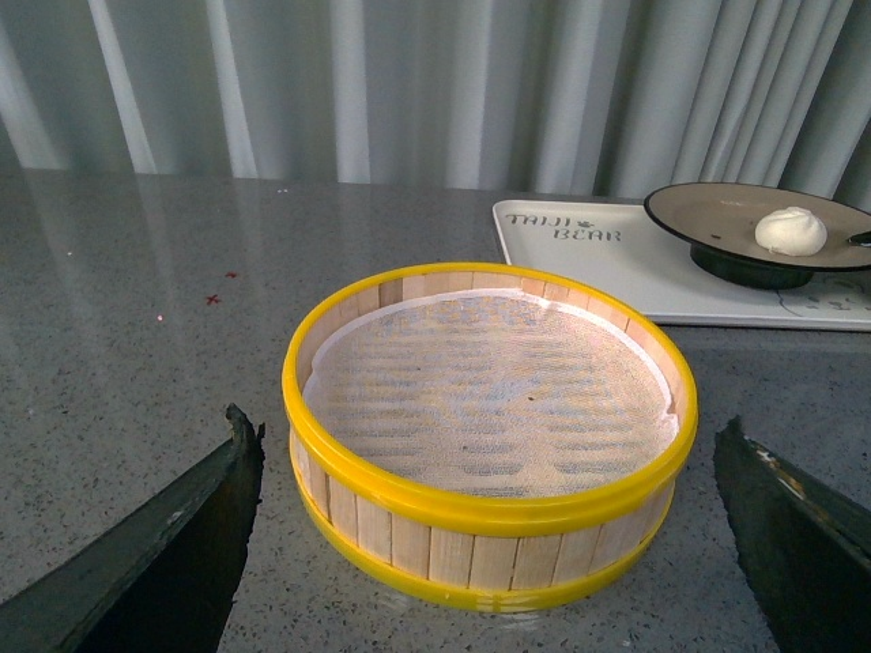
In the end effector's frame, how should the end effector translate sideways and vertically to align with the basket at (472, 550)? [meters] 0.006 m right and 0.113 m down.
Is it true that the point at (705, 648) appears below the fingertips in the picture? Yes.
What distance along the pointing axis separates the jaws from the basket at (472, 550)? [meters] 0.067 m forward.
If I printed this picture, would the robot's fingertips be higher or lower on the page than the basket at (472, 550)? Higher.
